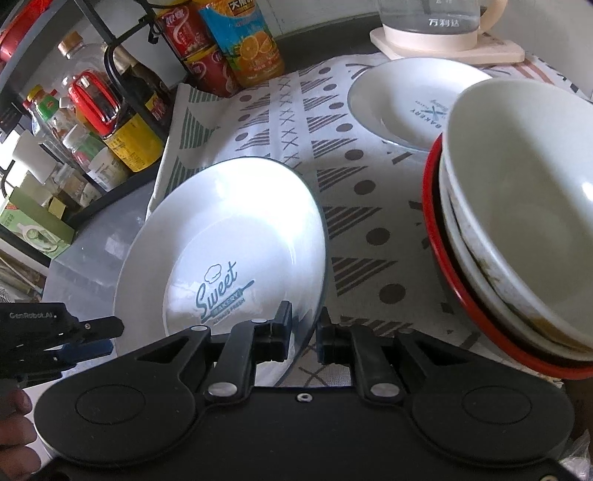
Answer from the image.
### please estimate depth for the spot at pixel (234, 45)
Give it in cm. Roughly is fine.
About 30 centimetres.

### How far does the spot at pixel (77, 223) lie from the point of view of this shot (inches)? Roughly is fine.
I'd estimate 15 inches.

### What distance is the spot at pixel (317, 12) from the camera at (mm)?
337 millimetres.

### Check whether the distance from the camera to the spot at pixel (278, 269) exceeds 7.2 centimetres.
yes

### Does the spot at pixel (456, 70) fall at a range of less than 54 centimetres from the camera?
yes

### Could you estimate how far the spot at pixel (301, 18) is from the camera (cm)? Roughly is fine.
About 34 centimetres.

